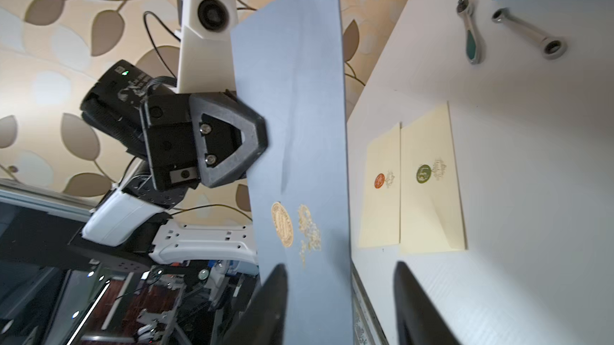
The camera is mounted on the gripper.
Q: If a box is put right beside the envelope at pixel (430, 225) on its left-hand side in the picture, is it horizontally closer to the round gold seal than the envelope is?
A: yes
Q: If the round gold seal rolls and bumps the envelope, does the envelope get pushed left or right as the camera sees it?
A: right
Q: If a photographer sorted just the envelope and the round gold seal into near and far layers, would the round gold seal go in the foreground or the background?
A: the foreground
